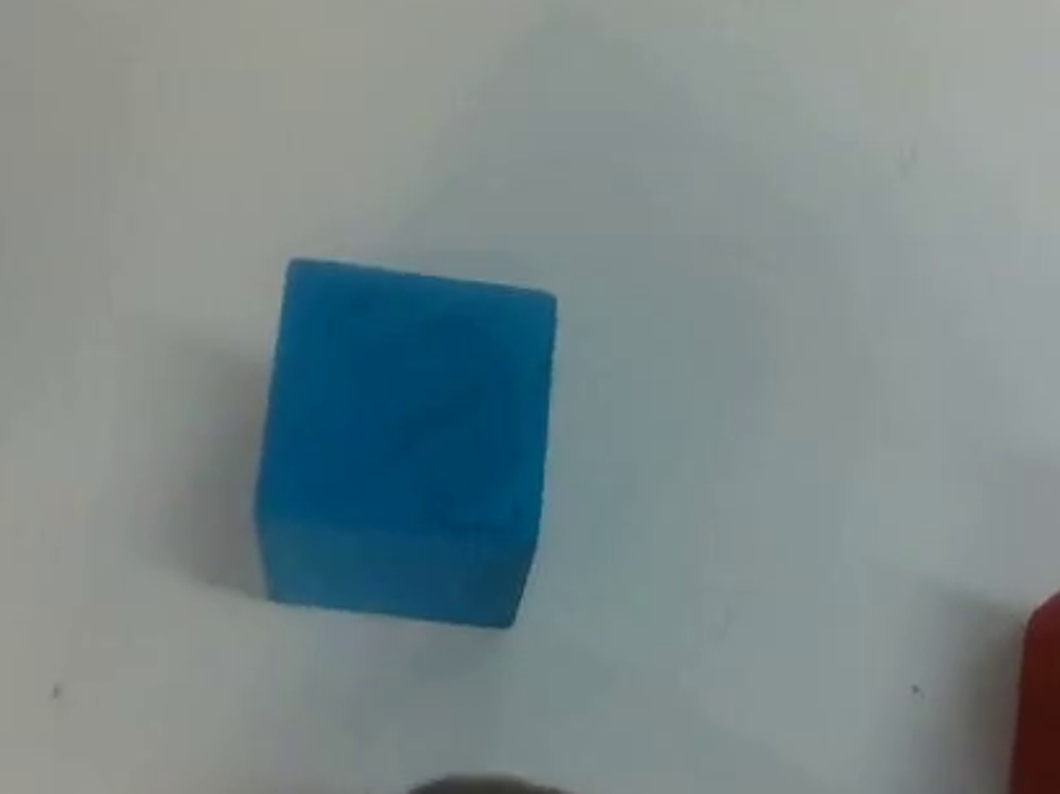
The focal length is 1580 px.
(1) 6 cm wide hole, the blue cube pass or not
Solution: yep
